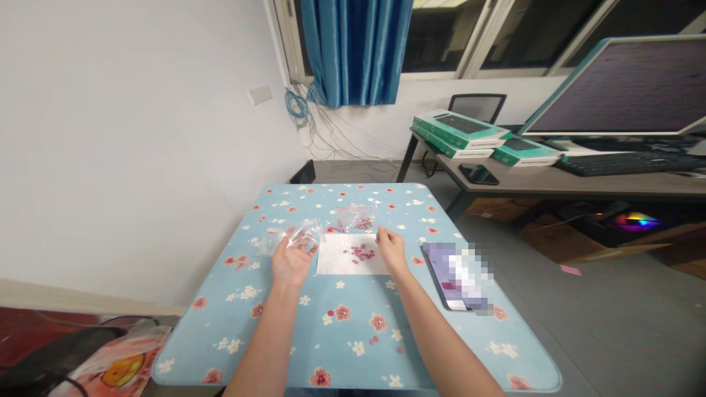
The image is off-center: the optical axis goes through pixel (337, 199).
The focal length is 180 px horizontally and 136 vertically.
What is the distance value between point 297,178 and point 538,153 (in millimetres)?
1261

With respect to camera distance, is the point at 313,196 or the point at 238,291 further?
the point at 313,196

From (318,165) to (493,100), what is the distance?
1783 millimetres

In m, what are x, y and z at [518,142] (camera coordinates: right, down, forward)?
(0.706, -0.295, 0.686)

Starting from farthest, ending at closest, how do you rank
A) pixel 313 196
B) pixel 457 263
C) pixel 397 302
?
1. pixel 313 196
2. pixel 457 263
3. pixel 397 302

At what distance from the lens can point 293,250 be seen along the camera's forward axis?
36.7 cm

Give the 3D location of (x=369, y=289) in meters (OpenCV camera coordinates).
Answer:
(0.064, 0.239, 0.352)

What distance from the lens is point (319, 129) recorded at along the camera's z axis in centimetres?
193.1

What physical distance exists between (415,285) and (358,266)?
4.84 inches

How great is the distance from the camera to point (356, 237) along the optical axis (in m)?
0.454

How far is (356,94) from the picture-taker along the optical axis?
1.561 m

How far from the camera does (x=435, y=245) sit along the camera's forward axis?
0.410 meters

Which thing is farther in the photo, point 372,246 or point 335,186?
point 335,186

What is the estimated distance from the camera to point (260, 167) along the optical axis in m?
1.121

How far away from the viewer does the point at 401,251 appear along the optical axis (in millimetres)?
349

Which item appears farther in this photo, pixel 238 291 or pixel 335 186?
pixel 335 186

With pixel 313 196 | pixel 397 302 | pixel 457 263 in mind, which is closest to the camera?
pixel 397 302

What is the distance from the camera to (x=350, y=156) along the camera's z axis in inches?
85.85

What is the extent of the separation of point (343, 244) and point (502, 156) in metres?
0.742

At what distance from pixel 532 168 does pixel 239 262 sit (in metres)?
1.002

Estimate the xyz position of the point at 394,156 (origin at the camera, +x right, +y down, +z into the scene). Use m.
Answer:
(0.725, -0.736, 2.229)

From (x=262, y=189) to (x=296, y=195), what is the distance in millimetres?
142

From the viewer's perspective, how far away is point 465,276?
0.346m
